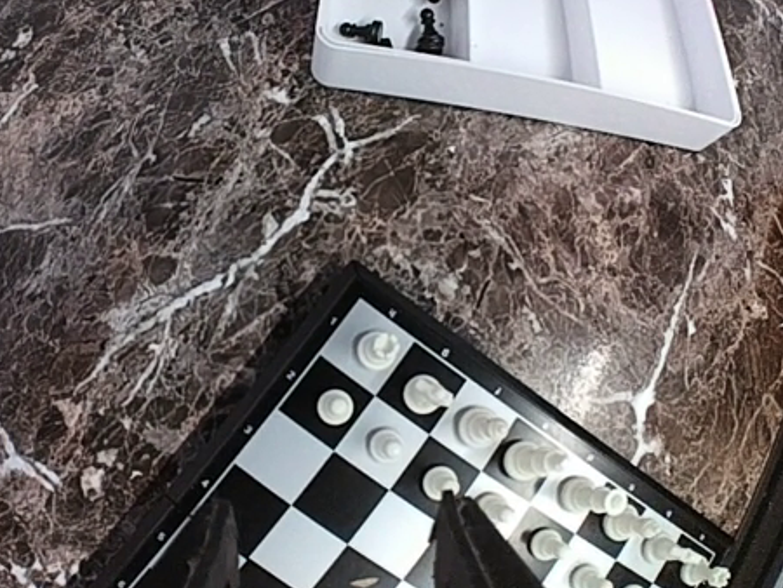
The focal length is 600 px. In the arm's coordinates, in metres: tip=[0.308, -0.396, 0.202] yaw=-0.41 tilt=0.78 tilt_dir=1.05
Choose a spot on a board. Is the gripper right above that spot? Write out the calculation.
Board: pixel (279, 453)
Spot straight below the gripper: (292, 464)
Error right in the image ≈ -0.006 m
Error up in the image ≈ 0.005 m
Image right, in the arm's axes = (cos(yaw), sin(yaw)) = (cos(-0.41), sin(-0.41)) = (0.917, -0.399)
Image up, in the arm's axes = (-sin(yaw), cos(yaw)) = (0.399, 0.917)
Move = error right × image right + error up × image up = -0.006 × (0.917, -0.399) + 0.005 × (0.399, 0.917) = (-0.004, 0.007) m
Goal = tip + move = (0.308, -0.396) + (-0.004, 0.007) = (0.304, -0.389) m
Distance to move = √((-0.004)² + 0.007²) = 0.008 m
Lined up (within 0.02 m)? 0.008 < 0.02, so yes
